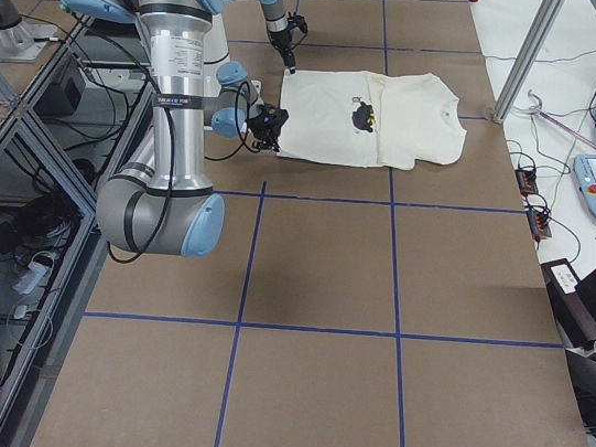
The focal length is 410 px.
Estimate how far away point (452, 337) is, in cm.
100.5
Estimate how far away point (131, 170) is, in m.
0.814
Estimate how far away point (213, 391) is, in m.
0.937
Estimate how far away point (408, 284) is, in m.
1.089
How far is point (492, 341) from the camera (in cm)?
100.2
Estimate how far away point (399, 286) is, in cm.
108.5
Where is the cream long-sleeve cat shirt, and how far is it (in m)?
(343, 118), 1.453 m
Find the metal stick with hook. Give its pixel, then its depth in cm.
(538, 109), 163.2 cm
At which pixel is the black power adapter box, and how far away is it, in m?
(563, 274), 1.146 m
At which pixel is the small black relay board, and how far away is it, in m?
(527, 179), 1.382 m
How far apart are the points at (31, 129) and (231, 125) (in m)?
1.140
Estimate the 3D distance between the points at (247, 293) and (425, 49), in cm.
126.7
